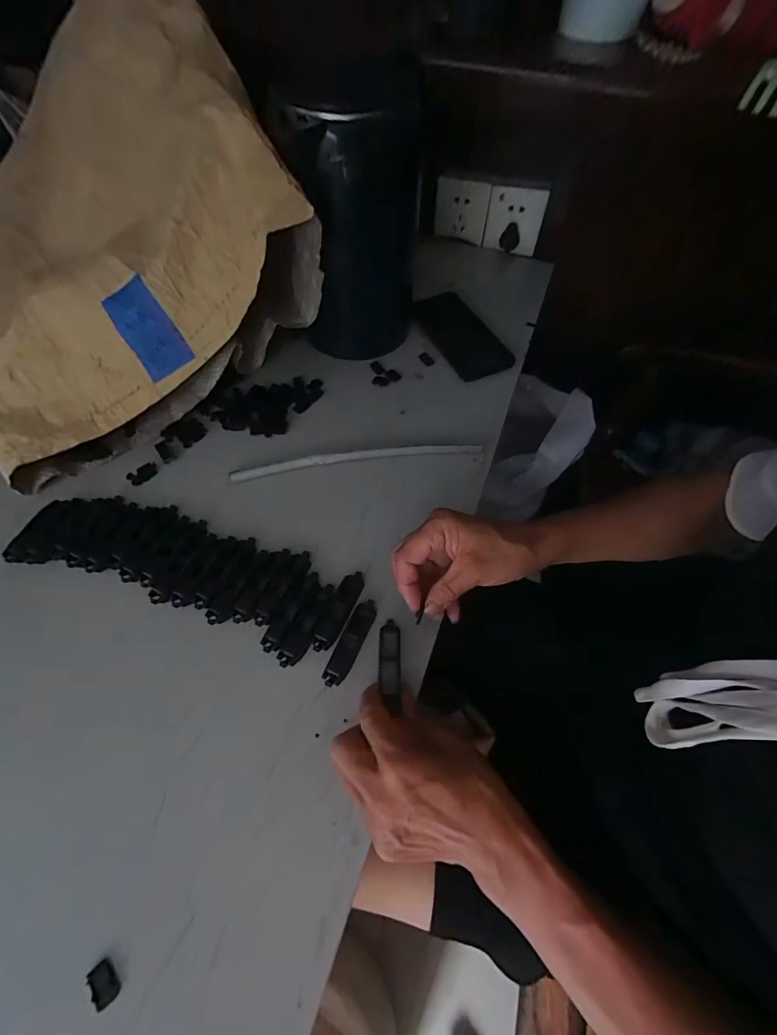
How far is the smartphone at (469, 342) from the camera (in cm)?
51.3
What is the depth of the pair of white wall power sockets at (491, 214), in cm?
61.2
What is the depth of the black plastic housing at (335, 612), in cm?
34.1
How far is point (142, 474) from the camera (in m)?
0.403
